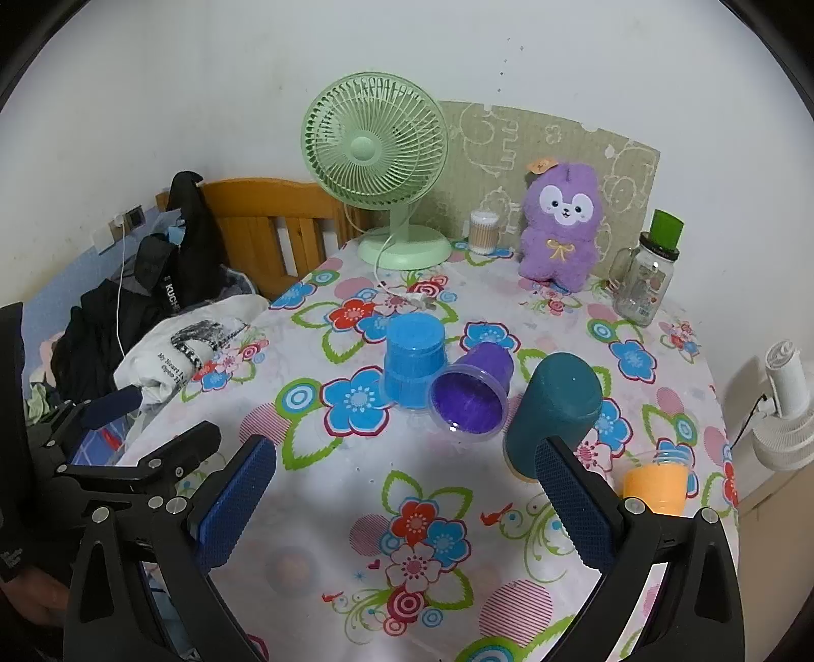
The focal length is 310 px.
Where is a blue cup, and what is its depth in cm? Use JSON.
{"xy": [411, 356], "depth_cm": 26.7}
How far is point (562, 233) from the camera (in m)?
0.426
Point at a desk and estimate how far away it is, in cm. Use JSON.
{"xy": [458, 508], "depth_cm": 23.6}
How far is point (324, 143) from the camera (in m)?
0.372
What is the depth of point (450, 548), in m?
0.210
